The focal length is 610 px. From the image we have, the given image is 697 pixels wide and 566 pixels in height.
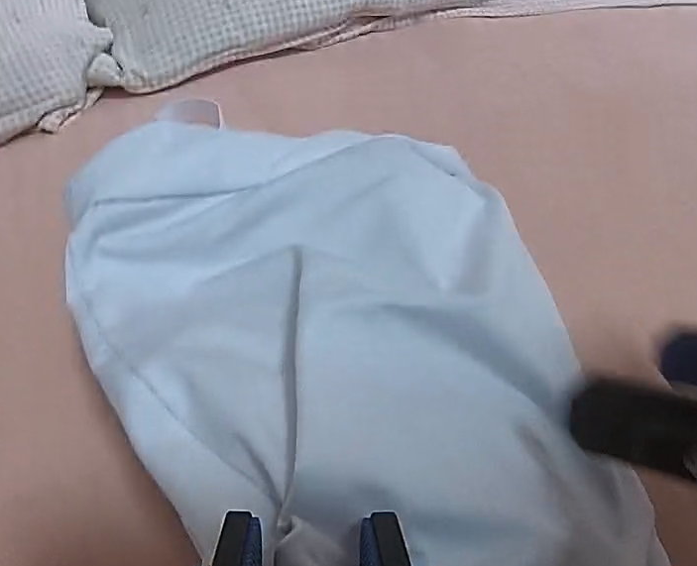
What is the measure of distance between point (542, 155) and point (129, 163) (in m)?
0.225

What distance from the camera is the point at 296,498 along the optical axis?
0.139 metres

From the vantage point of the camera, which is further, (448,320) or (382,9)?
(382,9)

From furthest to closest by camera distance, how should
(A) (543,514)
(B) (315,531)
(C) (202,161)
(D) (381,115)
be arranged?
(D) (381,115) > (C) (202,161) > (A) (543,514) > (B) (315,531)

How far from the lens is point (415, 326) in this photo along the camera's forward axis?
7.05 inches

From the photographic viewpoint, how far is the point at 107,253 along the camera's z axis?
0.190 metres

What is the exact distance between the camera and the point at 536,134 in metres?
0.342

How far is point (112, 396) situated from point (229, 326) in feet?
0.137

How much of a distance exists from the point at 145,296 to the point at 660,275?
0.780 feet

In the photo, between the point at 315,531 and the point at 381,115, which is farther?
the point at 381,115

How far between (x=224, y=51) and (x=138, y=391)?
0.863 ft

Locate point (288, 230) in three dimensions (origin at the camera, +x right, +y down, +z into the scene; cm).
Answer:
(-1.9, -1.7, 19.7)

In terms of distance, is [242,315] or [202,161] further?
[202,161]

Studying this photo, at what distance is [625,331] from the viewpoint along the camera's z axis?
0.252 metres

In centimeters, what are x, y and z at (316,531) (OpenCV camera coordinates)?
(-0.7, 5.8, 13.5)

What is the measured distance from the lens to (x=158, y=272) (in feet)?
0.609

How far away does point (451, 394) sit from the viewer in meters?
0.170

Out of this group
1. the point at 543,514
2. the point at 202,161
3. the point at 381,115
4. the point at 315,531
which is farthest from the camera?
the point at 381,115

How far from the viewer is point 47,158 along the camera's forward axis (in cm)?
30.9

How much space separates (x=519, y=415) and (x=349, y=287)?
63mm

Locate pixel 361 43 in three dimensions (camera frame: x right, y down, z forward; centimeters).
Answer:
(1.1, -16.9, 40.4)

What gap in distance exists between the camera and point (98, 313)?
18.2cm

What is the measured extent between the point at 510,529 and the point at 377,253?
0.095 metres
